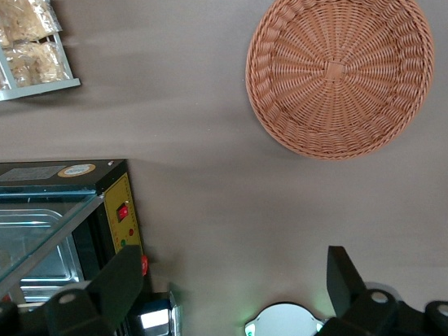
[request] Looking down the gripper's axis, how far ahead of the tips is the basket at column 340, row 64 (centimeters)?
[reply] 39.3 centimeters
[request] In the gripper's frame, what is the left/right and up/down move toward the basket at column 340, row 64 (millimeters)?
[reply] Right by 148 millimeters / up by 132 millimeters
